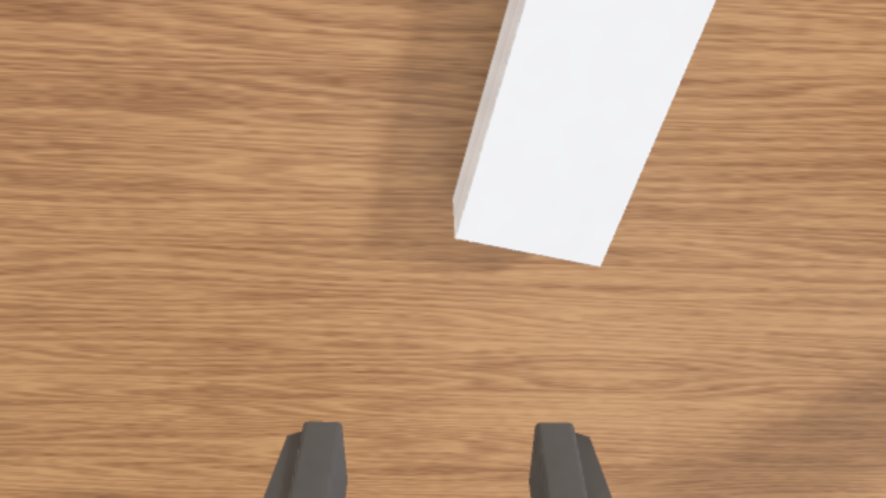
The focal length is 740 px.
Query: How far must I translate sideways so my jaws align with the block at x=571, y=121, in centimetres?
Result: 4.0 centimetres to the right
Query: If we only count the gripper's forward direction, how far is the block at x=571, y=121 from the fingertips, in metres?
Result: 0.132 metres
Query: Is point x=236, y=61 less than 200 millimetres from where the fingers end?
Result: Yes
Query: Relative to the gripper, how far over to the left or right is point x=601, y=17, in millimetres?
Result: 45 millimetres to the right
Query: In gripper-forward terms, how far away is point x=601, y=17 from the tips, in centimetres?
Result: 13.2 centimetres
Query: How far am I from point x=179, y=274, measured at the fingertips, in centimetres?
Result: 20.3 centimetres
